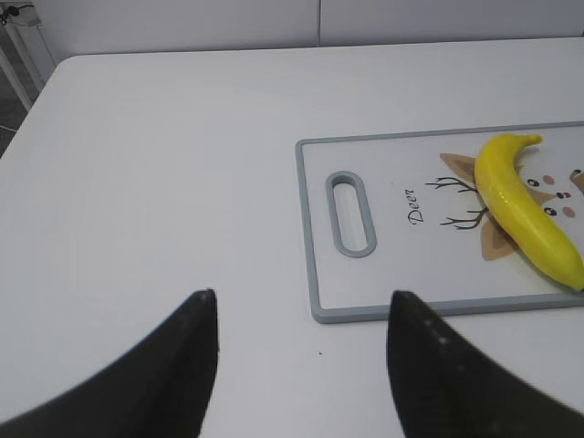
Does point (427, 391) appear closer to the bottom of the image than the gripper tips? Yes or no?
Yes.
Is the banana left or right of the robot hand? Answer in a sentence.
It's right for the banana.
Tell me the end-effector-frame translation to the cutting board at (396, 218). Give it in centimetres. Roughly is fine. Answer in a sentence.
Shift 10 cm right, 10 cm down and 31 cm forward.
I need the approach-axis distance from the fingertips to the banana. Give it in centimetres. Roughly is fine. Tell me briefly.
Around 27 cm forward.
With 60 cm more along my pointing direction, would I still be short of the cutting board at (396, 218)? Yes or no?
no
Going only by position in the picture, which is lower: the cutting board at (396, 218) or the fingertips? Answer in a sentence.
In the picture, the fingertips appear lower than the cutting board at (396, 218).
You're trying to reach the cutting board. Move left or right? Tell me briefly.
right
